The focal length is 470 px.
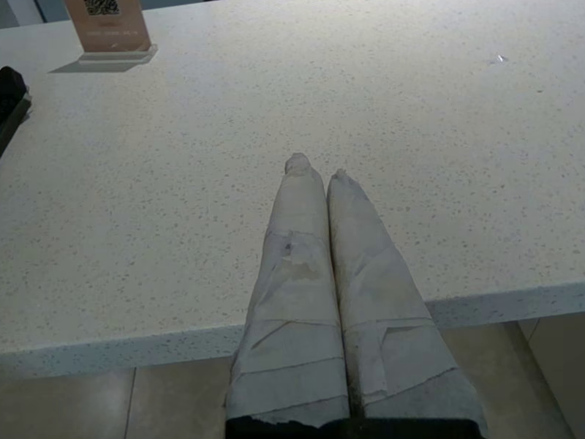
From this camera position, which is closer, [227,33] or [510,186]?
[510,186]

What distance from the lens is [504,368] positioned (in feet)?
3.891

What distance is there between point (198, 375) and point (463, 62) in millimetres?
1000

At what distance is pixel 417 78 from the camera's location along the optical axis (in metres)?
0.513

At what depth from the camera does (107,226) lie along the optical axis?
0.388 metres

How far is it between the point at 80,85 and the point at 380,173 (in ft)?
1.298

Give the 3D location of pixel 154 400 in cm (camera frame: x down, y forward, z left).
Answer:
(46.0, 117.1, 35.1)

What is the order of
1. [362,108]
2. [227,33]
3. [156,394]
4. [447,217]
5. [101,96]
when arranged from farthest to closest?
[156,394]
[227,33]
[101,96]
[362,108]
[447,217]

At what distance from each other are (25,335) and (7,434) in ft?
3.520

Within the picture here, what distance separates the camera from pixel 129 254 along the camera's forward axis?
36.3cm

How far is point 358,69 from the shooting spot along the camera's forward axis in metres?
0.537

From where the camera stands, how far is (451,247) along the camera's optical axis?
0.344m

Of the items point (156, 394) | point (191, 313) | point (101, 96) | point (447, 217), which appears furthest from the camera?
point (156, 394)

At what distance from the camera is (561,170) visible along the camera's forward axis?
393 mm

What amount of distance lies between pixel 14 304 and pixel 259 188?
208 mm

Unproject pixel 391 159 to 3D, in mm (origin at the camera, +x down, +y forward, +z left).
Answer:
(-52, 419, -87)

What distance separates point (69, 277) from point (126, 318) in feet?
0.218

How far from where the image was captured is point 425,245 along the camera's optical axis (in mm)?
347

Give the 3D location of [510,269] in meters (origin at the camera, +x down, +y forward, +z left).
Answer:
(0.035, 0.329, -0.152)

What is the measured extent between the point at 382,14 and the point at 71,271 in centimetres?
51.4

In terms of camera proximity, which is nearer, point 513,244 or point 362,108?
point 513,244

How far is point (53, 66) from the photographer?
0.620 meters

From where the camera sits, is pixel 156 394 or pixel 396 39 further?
pixel 156 394
